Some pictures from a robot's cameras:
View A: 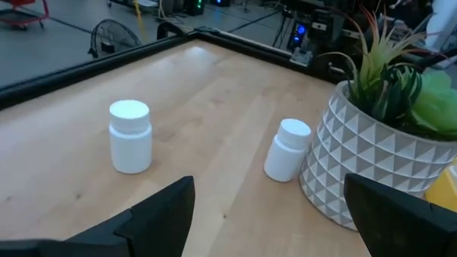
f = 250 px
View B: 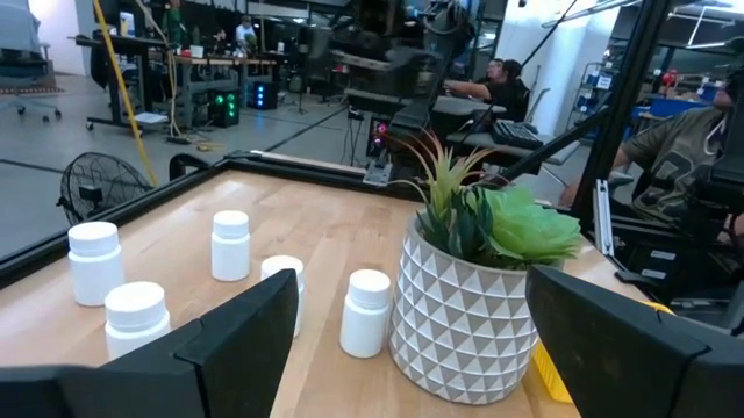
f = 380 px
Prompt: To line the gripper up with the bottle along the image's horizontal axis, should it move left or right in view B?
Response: left

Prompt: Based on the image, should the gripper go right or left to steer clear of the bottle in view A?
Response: right

